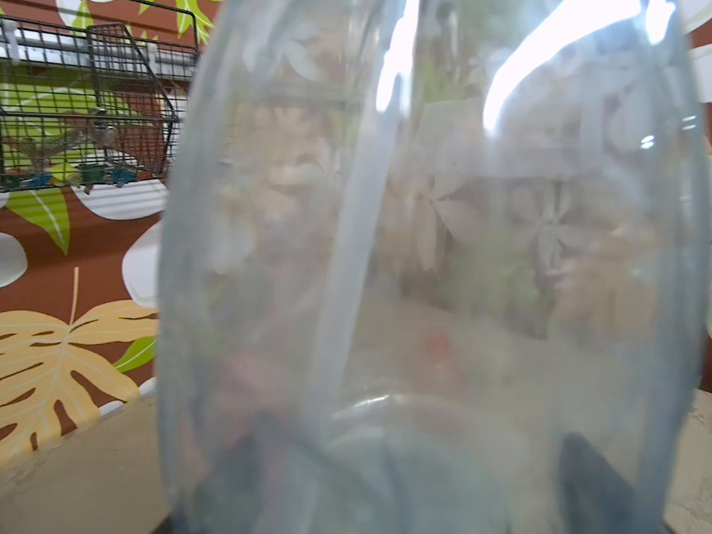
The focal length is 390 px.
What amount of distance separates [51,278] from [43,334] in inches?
2.34

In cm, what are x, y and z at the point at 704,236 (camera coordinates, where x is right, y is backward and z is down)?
(48.1, -46.4, -3.9)

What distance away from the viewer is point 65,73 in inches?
17.04

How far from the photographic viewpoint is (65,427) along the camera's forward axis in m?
0.529

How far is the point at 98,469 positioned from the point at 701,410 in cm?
70.9

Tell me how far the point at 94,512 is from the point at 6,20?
0.419 meters

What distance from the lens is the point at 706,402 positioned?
46.5cm

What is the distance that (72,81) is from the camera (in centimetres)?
44.0

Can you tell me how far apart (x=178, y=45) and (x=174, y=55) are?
1.5cm

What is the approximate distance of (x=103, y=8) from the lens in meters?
0.449

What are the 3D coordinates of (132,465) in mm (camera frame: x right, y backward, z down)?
(-224, -450, 189)

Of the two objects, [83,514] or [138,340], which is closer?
[83,514]

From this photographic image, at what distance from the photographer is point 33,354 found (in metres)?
0.487

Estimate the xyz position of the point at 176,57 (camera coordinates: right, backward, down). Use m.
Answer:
(-0.215, -0.492, -0.240)

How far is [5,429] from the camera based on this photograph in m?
0.485

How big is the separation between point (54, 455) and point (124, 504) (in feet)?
0.394

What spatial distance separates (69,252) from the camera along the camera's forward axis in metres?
0.489

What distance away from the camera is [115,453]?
0.467 meters

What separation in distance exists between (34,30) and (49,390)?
0.359 meters
